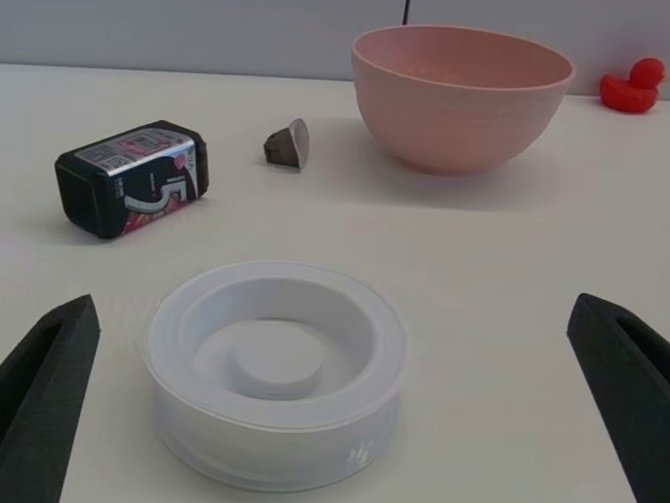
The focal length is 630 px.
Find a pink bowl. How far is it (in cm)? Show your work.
Position in the image: (460, 97)
Endpoints: (357, 96), (560, 104)
Span in pixels = sqrt((560 - 357)^2 + (104 - 96)^2) = 203 px
Actual span: about 12.8 cm
Depth = focal length * actual span / span in pixels = 630 * 12.8 / 203 = 39.7 cm
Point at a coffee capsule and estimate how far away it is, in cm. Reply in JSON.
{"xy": [289, 146], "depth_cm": 43.4}
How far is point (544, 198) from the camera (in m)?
0.423
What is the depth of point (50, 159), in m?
0.439
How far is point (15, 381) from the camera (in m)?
0.094
